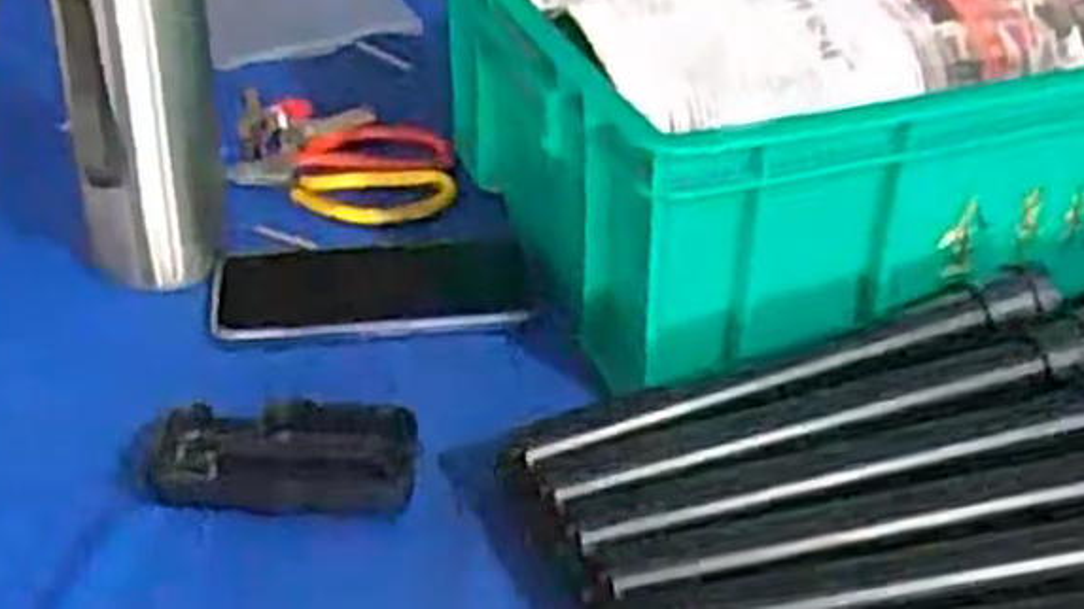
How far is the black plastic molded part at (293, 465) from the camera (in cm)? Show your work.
Opposite edges: (135, 454), (416, 458)
Real size across the view ≈ 12.1 cm
Size in pixels = √((416 - 135)² + (458 - 454)²) = 281 px
Focal length ≈ 1460 px
Distance from the camera = focal length × real size / size in pixels = 1460 × 12.1 / 281 = 62.9 cm
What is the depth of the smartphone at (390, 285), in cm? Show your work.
Opposite edges: (210, 300), (528, 283)
Real size across the view ≈ 16.0 cm
Size in pixels = √((528 - 210)² + (300 - 283)²) = 318 px
Distance from the camera = focal length × real size / size in pixels = 1460 × 16.0 / 318 = 73.5 cm
